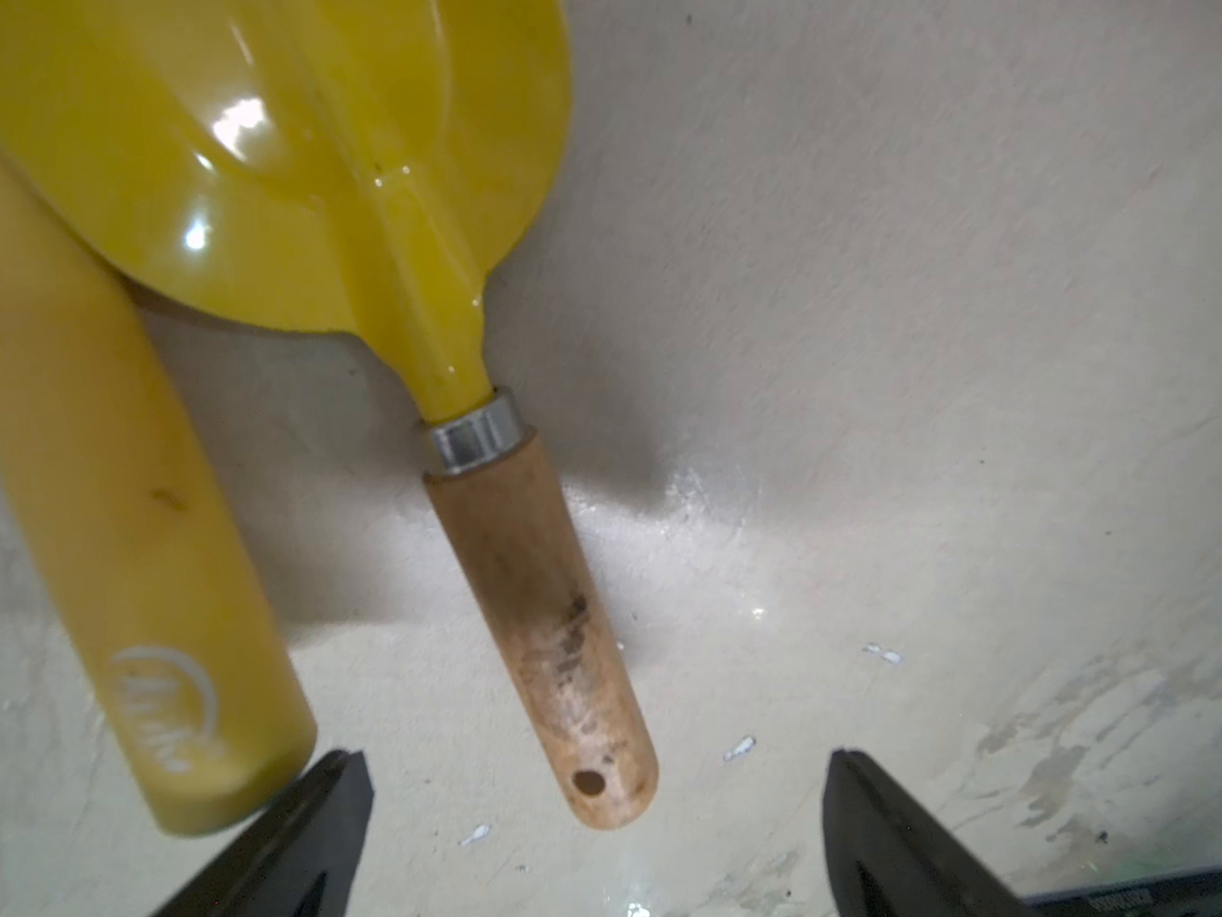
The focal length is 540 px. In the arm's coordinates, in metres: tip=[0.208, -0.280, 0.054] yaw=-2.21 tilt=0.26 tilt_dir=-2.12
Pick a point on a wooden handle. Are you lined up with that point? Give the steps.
Wooden handle: at (538, 621)
Spot straight below the gripper: (588, 736)
Gap right in the picture ≈ -0.008 m
Gap up in the picture ≈ 0.025 m
Picture right, in the arm's axes = (cos(yaw), sin(yaw)) = (cos(-2.21), sin(-2.21)) = (-0.597, -0.803)
Picture up, in the arm's axes = (-sin(yaw), cos(yaw)) = (0.803, -0.597)
Move = gap right * picture right + gap up * picture up = -0.008 * (-0.597, -0.803) + 0.025 * (0.803, -0.597) = (0.025, -0.009) m
Target = tip + move = (0.208, -0.280) + (0.025, -0.009) = (0.233, -0.289) m
Length of the move = sqrt(0.025^2 + (-0.009)^2) = 0.027 m
Lined up (within 0.02 m)? 0.027 >= 0.02, so no
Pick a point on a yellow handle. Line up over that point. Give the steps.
Yellow handle: at (101, 469)
Spot straight below the gripper: (588, 736)
Gap right in the picture ≈ -0.062 m
Gap up in the picture ≈ 0.057 m
Picture right, in the arm's axes = (cos(yaw), sin(yaw)) = (cos(-2.21), sin(-2.21)) = (-0.597, -0.803)
Picture up, in the arm's axes = (-sin(yaw), cos(yaw)) = (0.803, -0.597)
Move = gap right * picture right + gap up * picture up = -0.062 * (-0.597, -0.803) + 0.057 * (0.803, -0.597) = (0.083, 0.016) m
Target = tip + move = (0.208, -0.280) + (0.083, 0.016) = (0.291, -0.264) m
Length of the move = sqrt(0.083^2 + 0.016^2) = 0.085 m
Lined up to begin with (within 0.02 m)? 0.085 >= 0.02, so no
